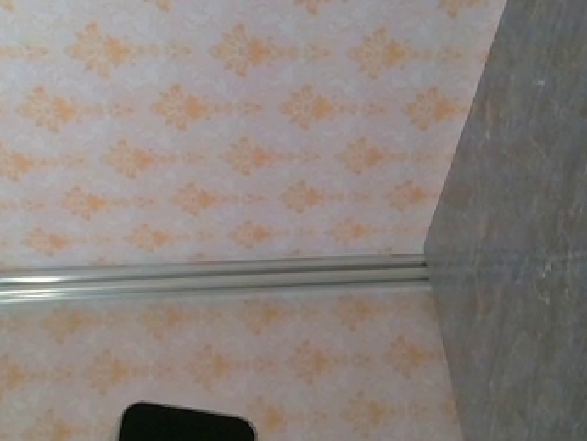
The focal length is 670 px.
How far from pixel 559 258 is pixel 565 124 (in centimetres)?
9.5

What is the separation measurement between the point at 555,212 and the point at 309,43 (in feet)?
0.879

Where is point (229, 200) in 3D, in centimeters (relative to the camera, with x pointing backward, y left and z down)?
(-78.1, 7.3, -2.2)

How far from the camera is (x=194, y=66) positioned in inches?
24.36

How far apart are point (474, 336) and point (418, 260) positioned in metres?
0.242

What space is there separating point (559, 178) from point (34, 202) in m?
0.566

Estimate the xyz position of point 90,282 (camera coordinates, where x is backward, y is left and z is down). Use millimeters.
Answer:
(-864, 258, 80)

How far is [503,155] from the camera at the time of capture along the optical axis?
56.7 cm

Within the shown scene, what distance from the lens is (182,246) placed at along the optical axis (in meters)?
0.849

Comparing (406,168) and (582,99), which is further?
(406,168)

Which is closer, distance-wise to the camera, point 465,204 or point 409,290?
point 465,204

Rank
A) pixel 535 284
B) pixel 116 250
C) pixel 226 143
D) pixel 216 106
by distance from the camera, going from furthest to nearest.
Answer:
pixel 116 250 > pixel 226 143 > pixel 216 106 > pixel 535 284

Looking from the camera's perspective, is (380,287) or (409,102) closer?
(409,102)

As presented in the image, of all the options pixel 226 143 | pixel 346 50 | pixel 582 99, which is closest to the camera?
pixel 582 99

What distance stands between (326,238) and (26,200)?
1.165ft

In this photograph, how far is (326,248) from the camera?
872 mm

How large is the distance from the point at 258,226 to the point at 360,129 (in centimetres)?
20.1

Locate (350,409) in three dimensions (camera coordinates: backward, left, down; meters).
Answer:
(-0.795, -0.069, 0.230)

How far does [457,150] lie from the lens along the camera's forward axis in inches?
27.33

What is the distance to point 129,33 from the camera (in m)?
0.586

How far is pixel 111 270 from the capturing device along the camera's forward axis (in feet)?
2.851

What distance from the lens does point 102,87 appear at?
633 mm

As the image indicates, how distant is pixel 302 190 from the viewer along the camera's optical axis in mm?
773
